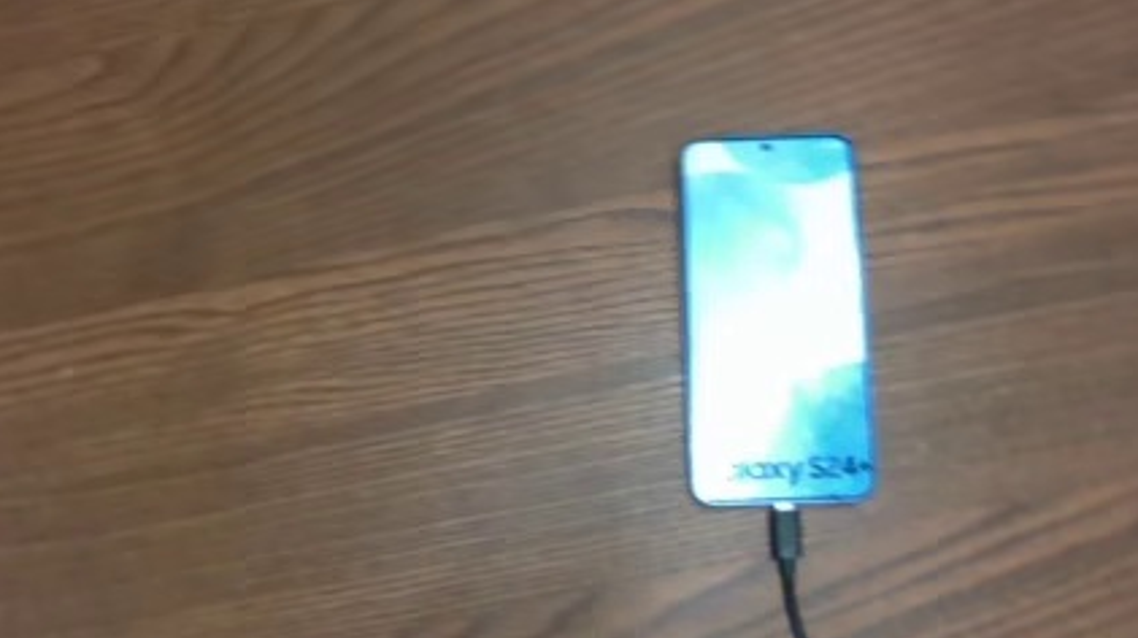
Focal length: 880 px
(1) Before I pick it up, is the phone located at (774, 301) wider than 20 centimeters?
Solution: Nope.
